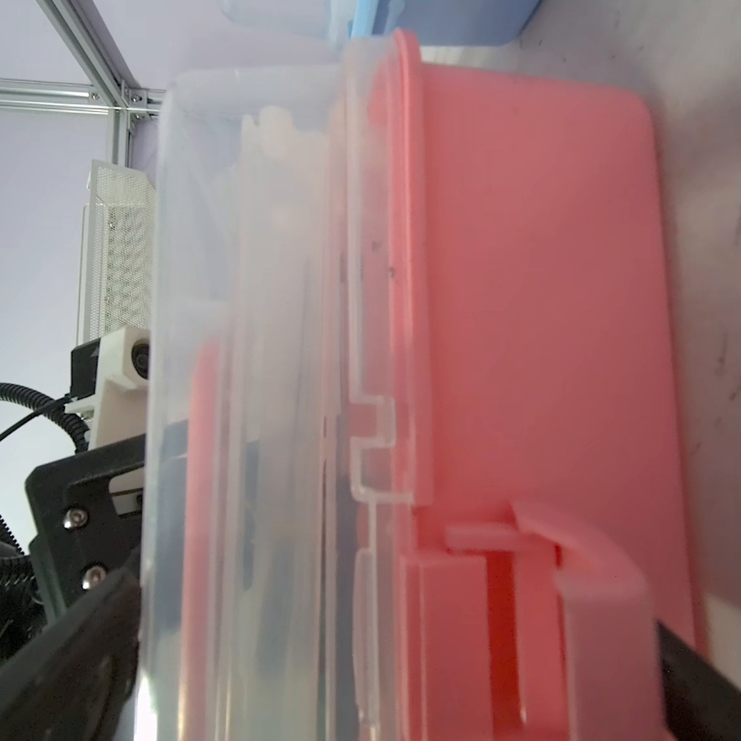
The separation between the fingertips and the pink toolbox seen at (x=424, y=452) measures 35 mm.
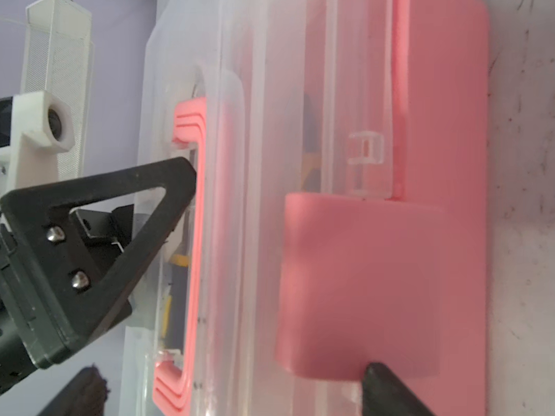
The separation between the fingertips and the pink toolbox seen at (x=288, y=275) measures 32 mm.
